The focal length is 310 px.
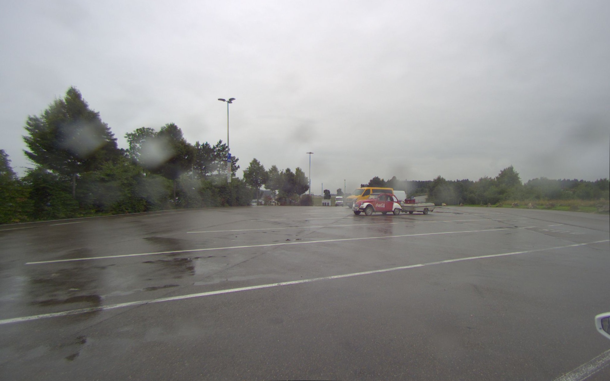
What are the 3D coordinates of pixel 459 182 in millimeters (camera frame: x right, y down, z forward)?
(36006, -2441, 74085)

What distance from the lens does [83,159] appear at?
1647 centimetres

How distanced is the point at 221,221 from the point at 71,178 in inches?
356

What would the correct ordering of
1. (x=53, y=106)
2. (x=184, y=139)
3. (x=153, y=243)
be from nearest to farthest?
(x=53, y=106) → (x=153, y=243) → (x=184, y=139)

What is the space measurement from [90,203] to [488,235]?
64.8ft

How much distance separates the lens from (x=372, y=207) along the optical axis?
2098 centimetres

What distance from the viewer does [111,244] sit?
8.24 metres

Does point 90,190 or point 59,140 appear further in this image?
point 90,190

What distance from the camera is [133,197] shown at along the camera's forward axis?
64.4 ft

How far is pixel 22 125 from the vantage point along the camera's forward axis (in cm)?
1584

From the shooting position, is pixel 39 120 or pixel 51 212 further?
pixel 39 120

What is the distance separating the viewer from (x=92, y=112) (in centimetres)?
1676

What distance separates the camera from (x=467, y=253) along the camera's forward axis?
797 centimetres

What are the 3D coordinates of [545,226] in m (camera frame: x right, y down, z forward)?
(11.12, 1.53, 14.59)

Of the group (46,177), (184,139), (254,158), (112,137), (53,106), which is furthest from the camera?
(112,137)

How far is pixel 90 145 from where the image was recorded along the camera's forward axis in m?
16.5

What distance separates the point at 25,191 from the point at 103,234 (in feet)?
15.7

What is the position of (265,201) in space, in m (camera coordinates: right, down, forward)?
(-5.41, 1.09, 40.08)

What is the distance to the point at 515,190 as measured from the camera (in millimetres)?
65970

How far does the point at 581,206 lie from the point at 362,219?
22.0m

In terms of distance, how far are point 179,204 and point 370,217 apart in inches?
561

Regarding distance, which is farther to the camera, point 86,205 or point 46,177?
point 86,205

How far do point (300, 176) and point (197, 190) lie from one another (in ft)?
94.9
